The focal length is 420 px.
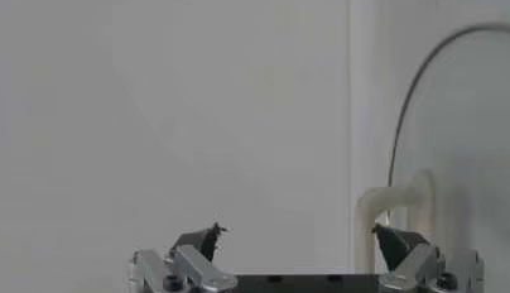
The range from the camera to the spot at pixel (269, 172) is 23.3 inches.
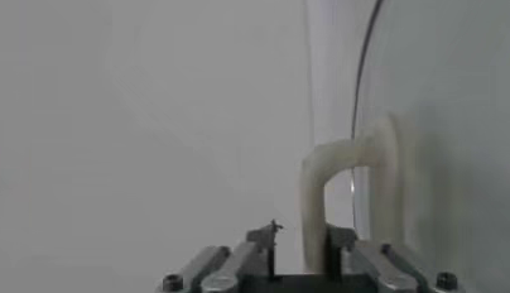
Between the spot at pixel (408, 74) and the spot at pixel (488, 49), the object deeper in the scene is the spot at pixel (408, 74).
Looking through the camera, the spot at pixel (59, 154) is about 20.3 inches away.
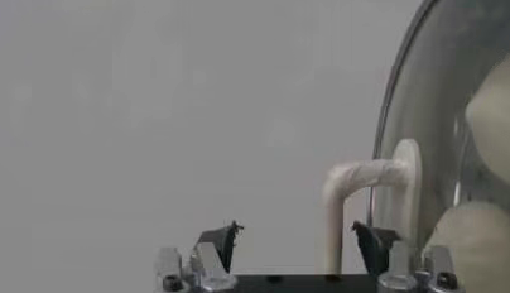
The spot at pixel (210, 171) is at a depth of 20.6 inches.
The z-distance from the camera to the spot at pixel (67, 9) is 20.7 inches.
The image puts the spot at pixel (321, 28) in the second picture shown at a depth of 17.5 inches.
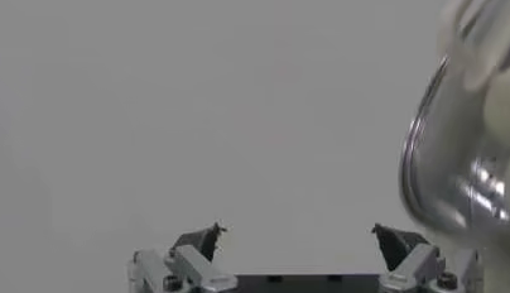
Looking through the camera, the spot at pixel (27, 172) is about 19.2 inches away.
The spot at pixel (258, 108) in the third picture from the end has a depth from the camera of 20.7 inches.
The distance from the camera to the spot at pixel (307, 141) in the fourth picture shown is 18.2 inches.
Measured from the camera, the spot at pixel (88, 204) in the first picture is 23.3 inches away.
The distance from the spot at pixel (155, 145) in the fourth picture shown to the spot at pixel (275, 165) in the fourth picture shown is 5.5 inches.
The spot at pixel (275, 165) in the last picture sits 18.3 inches from the camera.
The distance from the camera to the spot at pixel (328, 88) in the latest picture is 18.1 inches.
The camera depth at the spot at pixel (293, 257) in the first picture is 23.5 inches.
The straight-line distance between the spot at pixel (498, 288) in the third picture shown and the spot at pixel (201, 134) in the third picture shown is 14.5 inches.
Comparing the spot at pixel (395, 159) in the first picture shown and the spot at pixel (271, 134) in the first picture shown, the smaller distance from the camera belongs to the spot at pixel (395, 159) in the first picture shown.
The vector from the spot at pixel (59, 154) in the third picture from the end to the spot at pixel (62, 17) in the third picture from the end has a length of 6.5 inches.
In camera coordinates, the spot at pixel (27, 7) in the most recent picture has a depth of 19.0 inches.
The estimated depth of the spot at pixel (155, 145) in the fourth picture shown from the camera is 18.8 inches.
